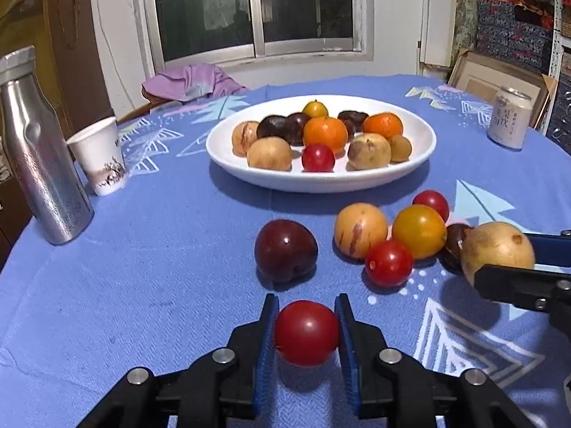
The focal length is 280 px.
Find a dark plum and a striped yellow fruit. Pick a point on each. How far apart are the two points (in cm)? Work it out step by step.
Dark plum: pixel (286, 250), depth ~ 16.8 cm
Striped yellow fruit: pixel (359, 230), depth ~ 18.4 cm
Gap in the image plane ~ 4.9 cm
Depth gap = 18.4 - 16.8 = 1.6 cm
Straight-line distance = sqrt(gap in the image plane**2 + depth gap**2) = sqrt(4.9**2 + 1.6**2) = 5.2 cm
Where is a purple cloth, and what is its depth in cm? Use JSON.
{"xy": [191, 81], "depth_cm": 93.6}
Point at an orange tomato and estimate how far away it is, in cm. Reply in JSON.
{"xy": [419, 231], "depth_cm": 17.5}
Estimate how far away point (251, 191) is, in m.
0.269
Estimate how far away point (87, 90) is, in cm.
84.3
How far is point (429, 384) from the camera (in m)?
0.064
